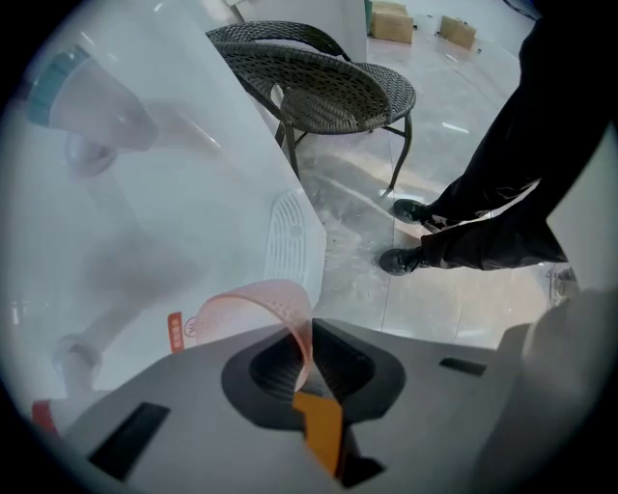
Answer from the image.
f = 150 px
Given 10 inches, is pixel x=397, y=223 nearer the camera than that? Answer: no
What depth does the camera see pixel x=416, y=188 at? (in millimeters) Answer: about 591 millimeters
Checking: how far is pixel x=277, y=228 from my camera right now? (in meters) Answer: about 0.209 meters
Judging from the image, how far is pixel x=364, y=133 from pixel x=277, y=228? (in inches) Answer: about 33.7 inches
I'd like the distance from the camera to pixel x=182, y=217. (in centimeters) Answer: about 8.2 centimeters
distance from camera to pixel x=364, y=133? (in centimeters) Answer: about 67.4 centimeters
